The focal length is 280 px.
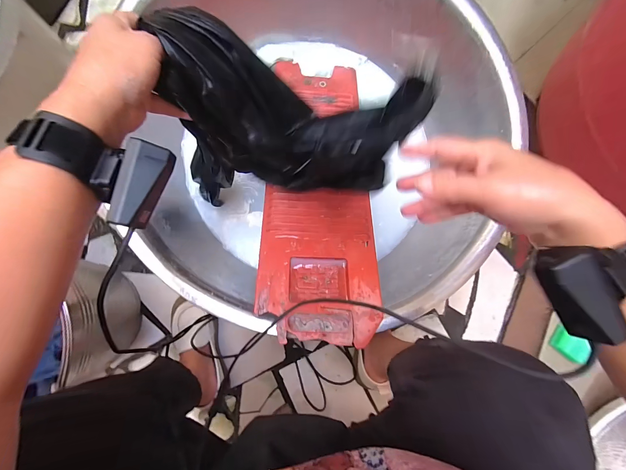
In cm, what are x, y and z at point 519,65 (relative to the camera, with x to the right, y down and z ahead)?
(50.3, -41.3, 68.3)

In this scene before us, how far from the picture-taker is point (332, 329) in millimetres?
430

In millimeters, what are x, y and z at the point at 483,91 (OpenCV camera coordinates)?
(337, -282, 553)

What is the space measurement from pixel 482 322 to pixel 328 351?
1.286 ft

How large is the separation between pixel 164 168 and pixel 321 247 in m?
0.29

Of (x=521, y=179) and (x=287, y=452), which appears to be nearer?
(x=521, y=179)

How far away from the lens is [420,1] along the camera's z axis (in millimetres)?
566

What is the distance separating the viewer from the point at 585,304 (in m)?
0.18

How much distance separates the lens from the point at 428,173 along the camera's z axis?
28.7cm

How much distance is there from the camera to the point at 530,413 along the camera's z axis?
19.8cm

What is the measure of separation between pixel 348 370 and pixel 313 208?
40.9cm

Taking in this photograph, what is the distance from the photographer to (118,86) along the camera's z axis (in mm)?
215

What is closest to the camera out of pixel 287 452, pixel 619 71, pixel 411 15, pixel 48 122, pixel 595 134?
pixel 48 122

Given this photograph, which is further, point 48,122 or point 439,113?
point 439,113

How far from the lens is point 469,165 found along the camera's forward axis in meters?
0.24

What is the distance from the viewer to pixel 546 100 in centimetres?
60.7

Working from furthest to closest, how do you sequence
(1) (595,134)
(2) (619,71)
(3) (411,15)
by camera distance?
(3) (411,15), (1) (595,134), (2) (619,71)

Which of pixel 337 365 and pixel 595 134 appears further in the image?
pixel 337 365

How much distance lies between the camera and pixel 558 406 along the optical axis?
0.20 metres

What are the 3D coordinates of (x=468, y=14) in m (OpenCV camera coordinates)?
(0.299, -0.422, 0.539)

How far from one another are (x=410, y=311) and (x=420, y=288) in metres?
0.04

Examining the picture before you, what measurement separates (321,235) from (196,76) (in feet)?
0.99

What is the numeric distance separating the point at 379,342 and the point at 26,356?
0.52 m
